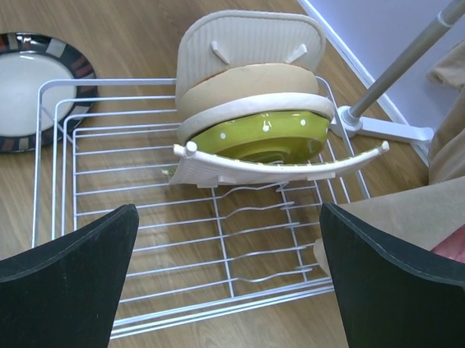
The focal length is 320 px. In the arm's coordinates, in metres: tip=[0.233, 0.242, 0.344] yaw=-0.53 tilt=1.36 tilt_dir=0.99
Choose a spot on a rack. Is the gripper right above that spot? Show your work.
Rack: pixel (220, 251)
Where the gripper would land: (181, 293)
Error right in the picture ~ 0.051 m
Error up in the picture ~ 0.058 m
Picture right, in the arm's axes = (cos(yaw), sin(yaw)) = (cos(-0.53), sin(-0.53)) = (0.863, -0.506)
Picture up, in the arm's axes = (-sin(yaw), cos(yaw)) = (0.506, 0.863)
Move = error right * picture right + error up * picture up = 0.051 * (0.863, -0.506) + 0.058 * (0.506, 0.863) = (0.073, 0.024) m
Target = tip + move = (0.233, 0.242) + (0.073, 0.024) = (0.306, 0.266) m
Length of the move = sqrt(0.073**2 + 0.024**2) = 0.077 m
Lined up (within 0.02 m)? 0.077 >= 0.02, so no
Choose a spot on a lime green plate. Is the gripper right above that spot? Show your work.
Lime green plate: pixel (288, 137)
Where the gripper would land: (181, 293)
Error right in the picture ~ 0.096 m
Error up in the picture ~ 0.147 m
Picture right, in the arm's axes = (cos(yaw), sin(yaw)) = (cos(-0.53), sin(-0.53)) = (0.863, -0.506)
Picture up, in the arm's axes = (-sin(yaw), cos(yaw)) = (0.506, 0.863)
Move = error right * picture right + error up * picture up = 0.096 * (0.863, -0.506) + 0.147 * (0.506, 0.863) = (0.157, 0.078) m
Target = tip + move = (0.233, 0.242) + (0.157, 0.078) = (0.390, 0.320) m
Length of the move = sqrt(0.157**2 + 0.078**2) = 0.175 m
Lined up (within 0.02 m)? 0.175 >= 0.02, so no
